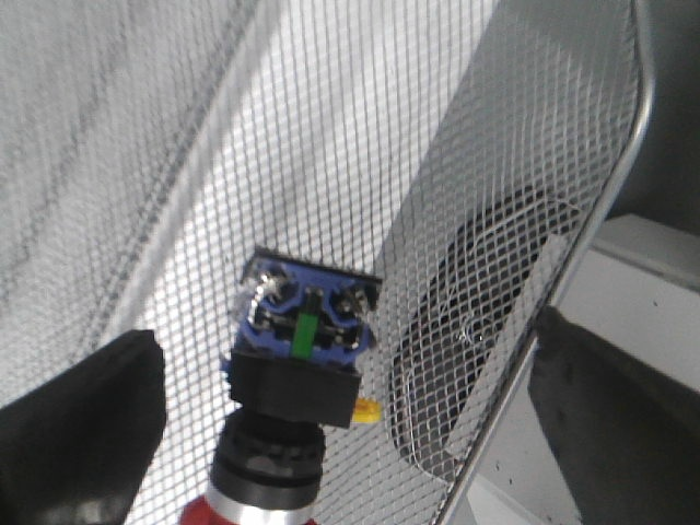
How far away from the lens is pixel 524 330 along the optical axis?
194 millimetres

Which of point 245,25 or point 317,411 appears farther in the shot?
point 245,25

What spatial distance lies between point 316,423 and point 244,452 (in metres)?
0.020

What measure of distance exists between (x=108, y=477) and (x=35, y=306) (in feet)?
0.660

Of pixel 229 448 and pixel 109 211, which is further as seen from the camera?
pixel 109 211

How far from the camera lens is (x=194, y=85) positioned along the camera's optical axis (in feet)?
0.795

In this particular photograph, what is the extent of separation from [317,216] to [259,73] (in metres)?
0.070

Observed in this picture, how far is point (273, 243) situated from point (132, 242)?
0.211ft

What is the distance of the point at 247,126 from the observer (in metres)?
0.246

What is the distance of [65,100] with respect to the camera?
0.748ft

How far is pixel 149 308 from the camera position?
252 mm

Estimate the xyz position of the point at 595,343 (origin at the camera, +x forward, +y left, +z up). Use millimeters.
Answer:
(83, -38, -16)

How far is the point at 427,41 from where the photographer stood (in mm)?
248

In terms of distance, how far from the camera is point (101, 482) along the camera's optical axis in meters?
0.074

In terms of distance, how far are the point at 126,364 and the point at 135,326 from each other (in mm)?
183

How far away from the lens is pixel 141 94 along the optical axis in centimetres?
23.7

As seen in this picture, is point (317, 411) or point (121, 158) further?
point (121, 158)

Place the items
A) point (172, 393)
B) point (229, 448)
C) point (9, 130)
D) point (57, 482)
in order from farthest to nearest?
1. point (172, 393)
2. point (9, 130)
3. point (229, 448)
4. point (57, 482)

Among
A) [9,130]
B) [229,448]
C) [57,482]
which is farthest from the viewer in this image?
[9,130]

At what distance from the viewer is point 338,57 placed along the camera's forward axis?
24.6cm

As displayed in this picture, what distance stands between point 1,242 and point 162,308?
72mm

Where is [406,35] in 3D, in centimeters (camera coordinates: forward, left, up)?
(24.8, -2.5, 9.3)

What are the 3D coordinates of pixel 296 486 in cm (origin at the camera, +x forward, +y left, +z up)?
(13.7, 1.4, -6.3)
